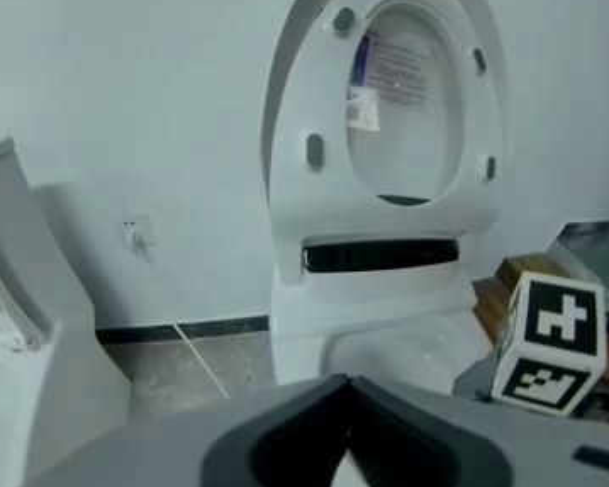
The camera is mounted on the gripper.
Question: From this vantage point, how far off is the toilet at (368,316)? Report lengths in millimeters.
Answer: About 408 millimeters.

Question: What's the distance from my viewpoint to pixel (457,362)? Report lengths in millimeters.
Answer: About 426 millimeters.

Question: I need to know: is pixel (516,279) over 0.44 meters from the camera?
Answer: Yes.

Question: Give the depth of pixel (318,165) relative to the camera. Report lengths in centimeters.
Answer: About 31.1 centimeters.

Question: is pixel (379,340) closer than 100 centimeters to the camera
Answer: Yes.

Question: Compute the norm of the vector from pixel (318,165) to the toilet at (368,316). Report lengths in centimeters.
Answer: About 25.7 centimeters.

